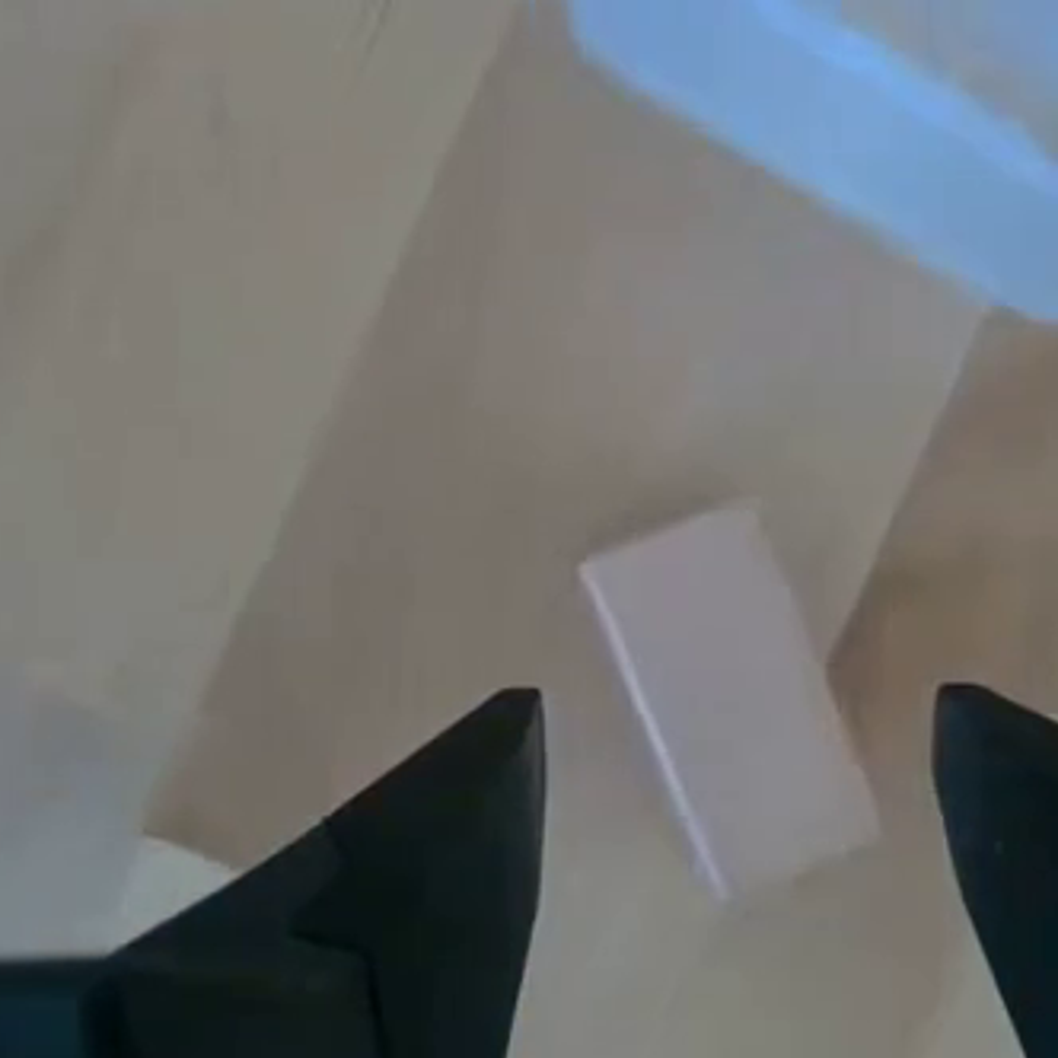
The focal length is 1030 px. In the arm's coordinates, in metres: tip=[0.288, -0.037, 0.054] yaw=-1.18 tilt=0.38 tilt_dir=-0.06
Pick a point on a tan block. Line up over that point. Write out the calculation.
Tan block: at (731, 740)
Spot straight below the gripper: (636, 675)
Error right in the image ~ 0.017 m
Error up in the image ~ -0.012 m
Image right, in the arm's axes = (cos(yaw), sin(yaw)) = (cos(-1.18), sin(-1.18)) = (0.381, -0.925)
Image up, in the arm's axes = (-sin(yaw), cos(yaw)) = (0.925, 0.381)
Move = error right * image right + error up * image up = 0.017 * (0.381, -0.925) + (-0.012) * (0.925, 0.381) = (-0.005, -0.020) m
Target = tip + move = (0.288, -0.037) + (-0.005, -0.020) = (0.283, -0.057) m
Distance to move = sqrt((-0.005)**2 + (-0.020)**2) = 0.021 m
Already lined up (within 0.02 m)? 0.021 >= 0.02, so no
